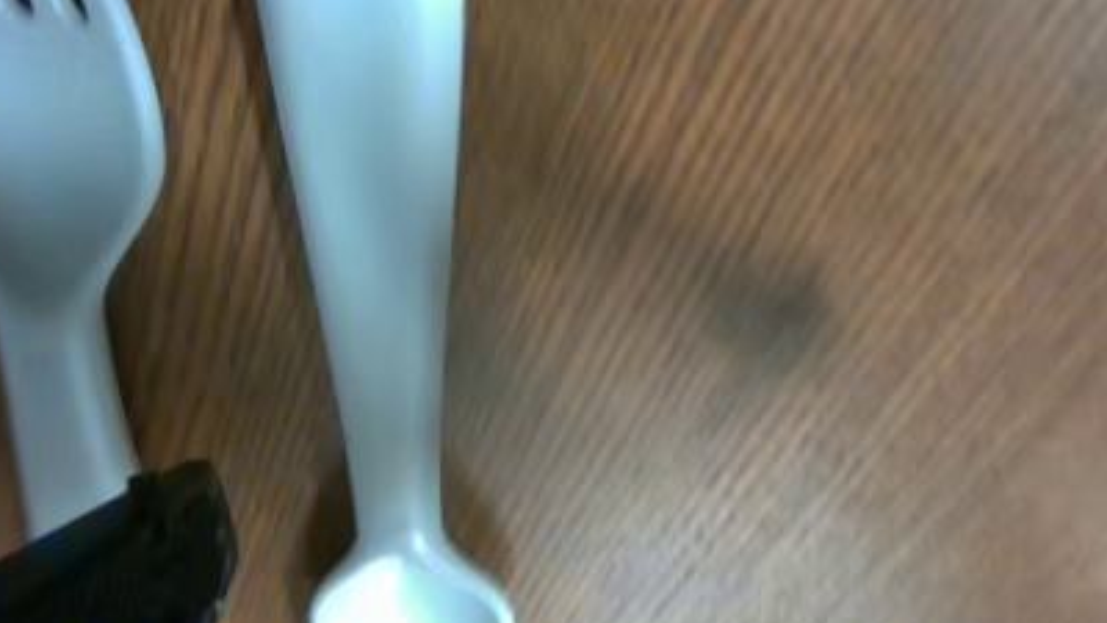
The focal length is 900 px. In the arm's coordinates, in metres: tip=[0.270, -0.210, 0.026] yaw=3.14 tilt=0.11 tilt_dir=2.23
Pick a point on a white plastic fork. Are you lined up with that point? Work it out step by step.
White plastic fork: pixel (29, 73)
Where the gripper would land: (647, 307)
Gap right in the image: about -0.068 m
Gap up in the image: about 0.040 m
Image right, in the arm's axes = (cos(yaw), sin(yaw)) = (cos(3.14), sin(3.14)) = (-1.000, 0.002)
Image up, in the arm's axes = (-sin(yaw), cos(yaw)) = (-0.002, -1.000)
Move = gap right * image right + gap up * image up = -0.068 * (-1.000, 0.002) + 0.040 * (-0.002, -1.000) = (0.068, -0.040) m
Target = tip + move = (0.270, -0.210) + (0.068, -0.040) = (0.338, -0.250) m
Distance to move = sqrt(0.068^2 + (-0.040)^2) = 0.079 m
Lined up (within 0.02 m)? 0.079 >= 0.02, so no
